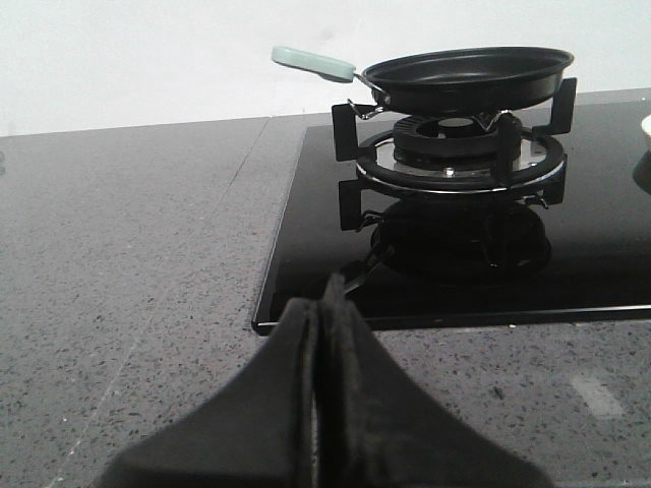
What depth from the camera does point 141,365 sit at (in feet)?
0.784

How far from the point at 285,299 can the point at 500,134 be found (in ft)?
0.706

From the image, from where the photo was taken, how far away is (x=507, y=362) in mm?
220

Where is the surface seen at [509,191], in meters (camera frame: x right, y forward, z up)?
(0.138, 0.379, 0.023)

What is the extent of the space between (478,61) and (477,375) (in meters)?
0.359

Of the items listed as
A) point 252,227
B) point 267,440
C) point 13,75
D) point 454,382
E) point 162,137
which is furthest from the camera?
point 13,75

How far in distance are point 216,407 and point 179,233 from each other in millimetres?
321

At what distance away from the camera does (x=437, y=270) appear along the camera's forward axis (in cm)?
28.7

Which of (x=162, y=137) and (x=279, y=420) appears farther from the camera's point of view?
(x=162, y=137)

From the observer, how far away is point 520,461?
0.061m

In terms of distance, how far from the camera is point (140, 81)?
2.331 ft

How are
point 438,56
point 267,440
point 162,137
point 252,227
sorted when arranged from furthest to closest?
point 162,137
point 438,56
point 252,227
point 267,440

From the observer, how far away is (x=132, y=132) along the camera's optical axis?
2.311 ft

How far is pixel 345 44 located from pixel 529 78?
38.7 centimetres

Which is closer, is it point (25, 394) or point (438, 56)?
point (25, 394)

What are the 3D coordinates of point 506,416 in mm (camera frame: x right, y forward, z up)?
(69, 193, -75)

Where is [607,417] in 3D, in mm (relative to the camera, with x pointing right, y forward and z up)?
(106, 189, -74)

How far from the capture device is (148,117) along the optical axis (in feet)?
2.407

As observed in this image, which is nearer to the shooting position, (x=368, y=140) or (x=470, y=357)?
(x=470, y=357)

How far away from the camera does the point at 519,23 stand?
0.665 metres

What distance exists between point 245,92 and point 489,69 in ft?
1.186

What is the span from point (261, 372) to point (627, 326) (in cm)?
21.4

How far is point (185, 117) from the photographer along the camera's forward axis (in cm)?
73.3
